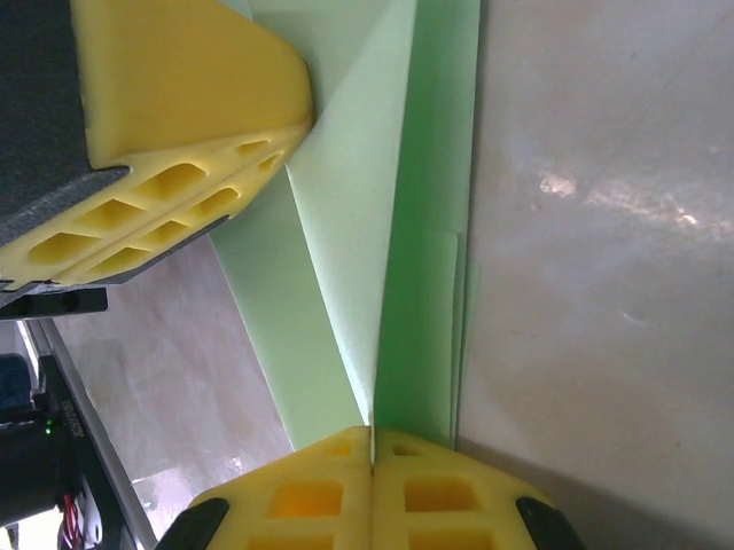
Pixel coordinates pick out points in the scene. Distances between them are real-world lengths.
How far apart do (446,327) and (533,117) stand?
38mm

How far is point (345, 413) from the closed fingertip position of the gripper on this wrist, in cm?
1.6

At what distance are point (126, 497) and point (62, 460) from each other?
0.088 m

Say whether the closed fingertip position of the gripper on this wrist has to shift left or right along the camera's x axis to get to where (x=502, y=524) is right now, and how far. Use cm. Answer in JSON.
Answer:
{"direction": "right", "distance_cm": 1.7}

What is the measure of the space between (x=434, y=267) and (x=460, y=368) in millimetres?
19

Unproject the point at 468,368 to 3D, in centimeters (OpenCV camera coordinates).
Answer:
(1.8, 1.6, 8.0)

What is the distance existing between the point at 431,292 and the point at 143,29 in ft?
0.203

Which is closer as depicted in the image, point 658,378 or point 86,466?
point 658,378

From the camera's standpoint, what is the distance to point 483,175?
2.99 inches

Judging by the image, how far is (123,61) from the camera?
62mm

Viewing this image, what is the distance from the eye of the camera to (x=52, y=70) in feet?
0.198

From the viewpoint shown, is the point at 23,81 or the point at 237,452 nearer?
the point at 23,81

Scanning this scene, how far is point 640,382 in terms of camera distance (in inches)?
2.38

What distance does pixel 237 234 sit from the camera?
0.434ft

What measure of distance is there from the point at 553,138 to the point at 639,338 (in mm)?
31

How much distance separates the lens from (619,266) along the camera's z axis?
2.42 inches

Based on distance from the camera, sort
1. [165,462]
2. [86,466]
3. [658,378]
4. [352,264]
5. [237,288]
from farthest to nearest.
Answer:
[86,466], [165,462], [237,288], [352,264], [658,378]

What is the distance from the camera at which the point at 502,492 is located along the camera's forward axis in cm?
6.5

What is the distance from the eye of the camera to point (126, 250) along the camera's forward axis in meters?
0.096

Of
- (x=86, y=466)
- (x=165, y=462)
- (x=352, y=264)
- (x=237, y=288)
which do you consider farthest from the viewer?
(x=86, y=466)

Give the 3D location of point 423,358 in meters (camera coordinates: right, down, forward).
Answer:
(0.011, 0.015, 0.087)

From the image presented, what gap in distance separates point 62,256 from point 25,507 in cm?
30.5

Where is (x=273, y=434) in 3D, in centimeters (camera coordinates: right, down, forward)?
(-2.7, 4.5, 13.0)

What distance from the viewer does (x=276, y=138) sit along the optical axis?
0.080 meters

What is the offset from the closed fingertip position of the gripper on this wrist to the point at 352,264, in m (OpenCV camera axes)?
(-0.004, -0.039, 0.005)

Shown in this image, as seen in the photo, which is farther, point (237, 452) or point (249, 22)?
point (237, 452)

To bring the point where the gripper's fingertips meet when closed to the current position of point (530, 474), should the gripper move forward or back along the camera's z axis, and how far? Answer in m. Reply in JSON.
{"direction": "back", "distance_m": 0.020}
